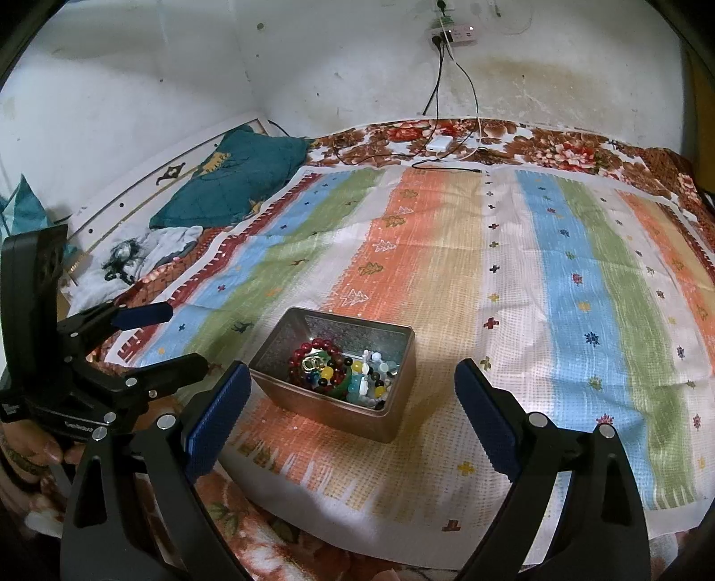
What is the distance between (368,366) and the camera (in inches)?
11.08

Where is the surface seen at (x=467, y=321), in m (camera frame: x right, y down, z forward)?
(0.135, 0.034, 0.317)

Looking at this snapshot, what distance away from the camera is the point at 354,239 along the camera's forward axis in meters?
0.51

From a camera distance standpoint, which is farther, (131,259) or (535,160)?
(535,160)

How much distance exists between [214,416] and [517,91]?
119.9 cm

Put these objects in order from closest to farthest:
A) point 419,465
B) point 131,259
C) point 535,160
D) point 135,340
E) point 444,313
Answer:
point 419,465
point 444,313
point 135,340
point 131,259
point 535,160

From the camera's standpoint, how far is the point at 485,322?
30.7 centimetres

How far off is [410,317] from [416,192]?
38.3cm

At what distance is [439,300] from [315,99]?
45.72 inches

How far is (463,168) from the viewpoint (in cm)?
68.0

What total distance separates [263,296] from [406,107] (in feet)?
3.21

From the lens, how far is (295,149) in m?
0.97

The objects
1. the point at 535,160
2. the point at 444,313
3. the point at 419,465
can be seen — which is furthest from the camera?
the point at 535,160

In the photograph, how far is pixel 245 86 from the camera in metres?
1.01

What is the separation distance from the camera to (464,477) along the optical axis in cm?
17.5

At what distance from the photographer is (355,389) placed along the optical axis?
0.909ft

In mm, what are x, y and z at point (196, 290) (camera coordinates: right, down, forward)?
(-326, -5, 494)

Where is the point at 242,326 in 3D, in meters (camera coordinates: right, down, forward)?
(-0.172, 0.050, 0.386)

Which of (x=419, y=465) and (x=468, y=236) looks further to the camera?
(x=468, y=236)

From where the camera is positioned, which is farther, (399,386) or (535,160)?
(535,160)

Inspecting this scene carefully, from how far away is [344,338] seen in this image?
30.5 centimetres

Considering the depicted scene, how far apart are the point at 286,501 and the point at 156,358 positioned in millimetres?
334

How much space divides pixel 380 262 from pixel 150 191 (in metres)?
0.89
